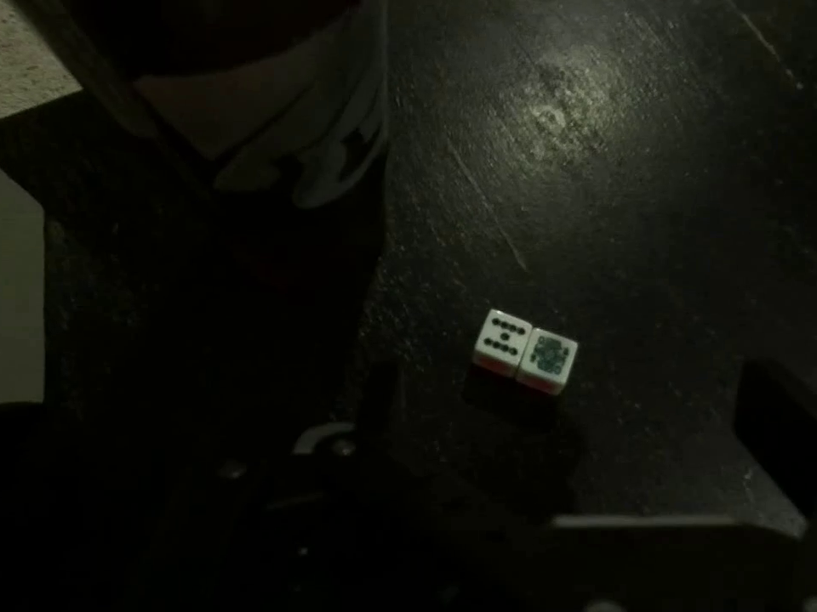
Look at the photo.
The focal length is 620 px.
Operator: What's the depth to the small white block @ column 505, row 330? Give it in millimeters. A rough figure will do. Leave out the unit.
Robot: 206
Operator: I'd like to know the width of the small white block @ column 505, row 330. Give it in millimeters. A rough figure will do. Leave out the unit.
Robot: 16
